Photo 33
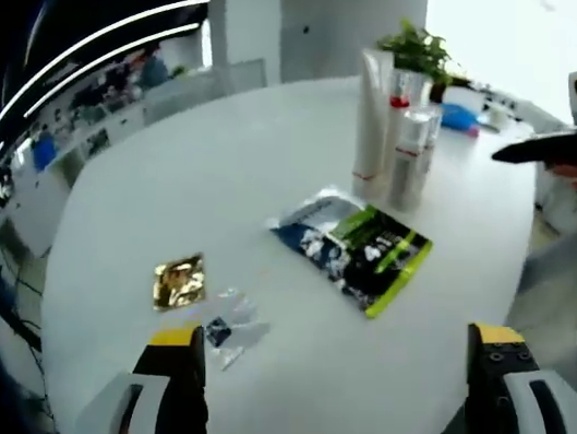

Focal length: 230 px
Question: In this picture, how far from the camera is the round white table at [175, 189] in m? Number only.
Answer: 0.369

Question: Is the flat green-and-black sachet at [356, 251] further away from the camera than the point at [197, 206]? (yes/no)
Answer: no

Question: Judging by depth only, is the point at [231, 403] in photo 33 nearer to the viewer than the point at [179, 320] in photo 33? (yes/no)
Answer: yes

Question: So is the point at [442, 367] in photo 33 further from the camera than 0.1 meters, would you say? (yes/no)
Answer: yes

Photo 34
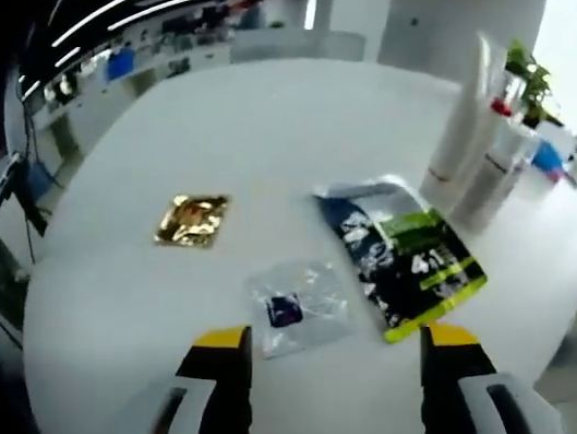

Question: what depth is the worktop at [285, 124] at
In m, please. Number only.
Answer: 0.346

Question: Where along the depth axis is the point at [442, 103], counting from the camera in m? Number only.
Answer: 0.518

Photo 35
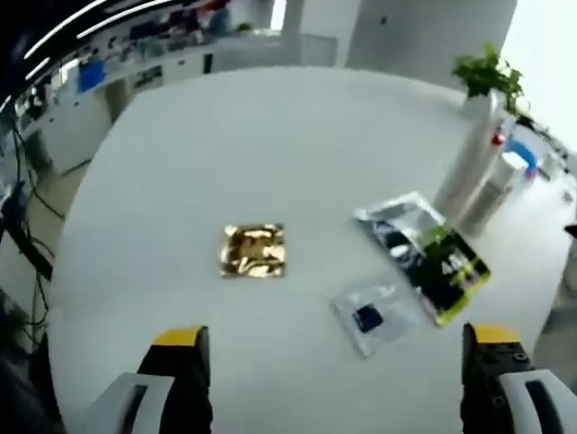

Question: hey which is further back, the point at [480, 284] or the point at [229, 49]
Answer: point at [229, 49]

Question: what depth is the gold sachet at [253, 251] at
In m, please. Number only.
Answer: 0.230

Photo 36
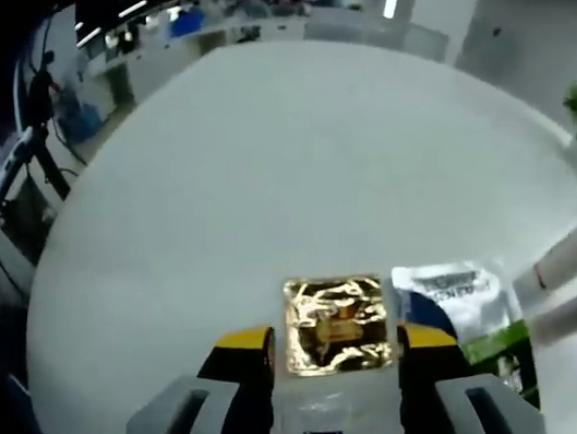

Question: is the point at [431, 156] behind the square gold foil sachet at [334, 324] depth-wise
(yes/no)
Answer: yes

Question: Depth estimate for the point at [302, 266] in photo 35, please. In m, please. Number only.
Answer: 0.219

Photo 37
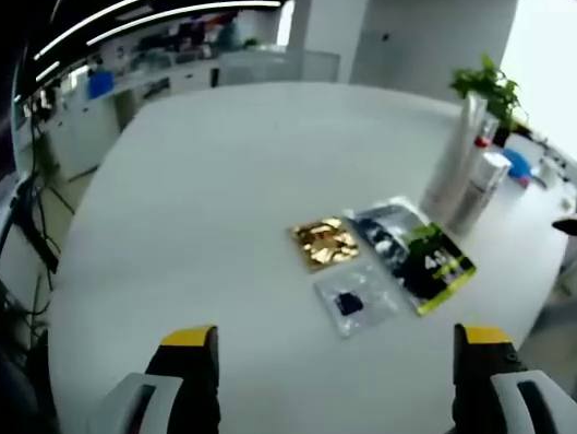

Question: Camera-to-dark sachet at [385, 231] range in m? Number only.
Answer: 0.265

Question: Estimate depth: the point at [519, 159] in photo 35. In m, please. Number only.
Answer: 0.174

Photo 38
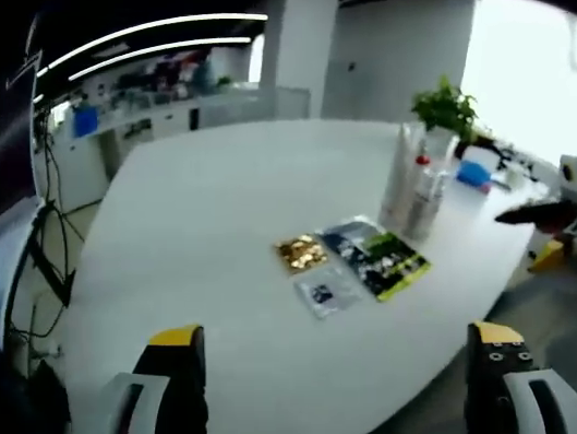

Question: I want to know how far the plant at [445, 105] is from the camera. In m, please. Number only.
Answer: 0.794

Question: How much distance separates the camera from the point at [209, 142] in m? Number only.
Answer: 0.809

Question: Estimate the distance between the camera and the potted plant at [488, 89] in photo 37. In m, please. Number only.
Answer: 0.568

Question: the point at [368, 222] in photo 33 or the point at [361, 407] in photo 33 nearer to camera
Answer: point at [361, 407] in photo 33

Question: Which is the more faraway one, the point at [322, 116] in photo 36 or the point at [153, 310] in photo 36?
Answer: point at [322, 116] in photo 36

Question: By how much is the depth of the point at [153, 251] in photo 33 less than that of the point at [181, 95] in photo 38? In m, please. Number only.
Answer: 3.089

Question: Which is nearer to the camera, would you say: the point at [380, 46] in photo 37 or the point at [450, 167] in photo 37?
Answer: point at [450, 167] in photo 37

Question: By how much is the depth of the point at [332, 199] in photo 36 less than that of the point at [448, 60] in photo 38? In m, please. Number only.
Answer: 1.406

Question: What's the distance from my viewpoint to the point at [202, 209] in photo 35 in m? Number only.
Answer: 0.268

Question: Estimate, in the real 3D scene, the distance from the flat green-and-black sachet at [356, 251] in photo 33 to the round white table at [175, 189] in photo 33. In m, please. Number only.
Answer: 0.313

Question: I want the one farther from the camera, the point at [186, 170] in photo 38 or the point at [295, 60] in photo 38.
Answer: point at [295, 60] in photo 38

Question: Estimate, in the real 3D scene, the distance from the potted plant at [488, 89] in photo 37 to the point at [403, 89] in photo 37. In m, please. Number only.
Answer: 2.137

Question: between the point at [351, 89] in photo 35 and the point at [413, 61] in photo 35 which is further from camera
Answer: point at [413, 61] in photo 35

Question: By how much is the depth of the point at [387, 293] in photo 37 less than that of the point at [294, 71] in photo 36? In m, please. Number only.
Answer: 0.208

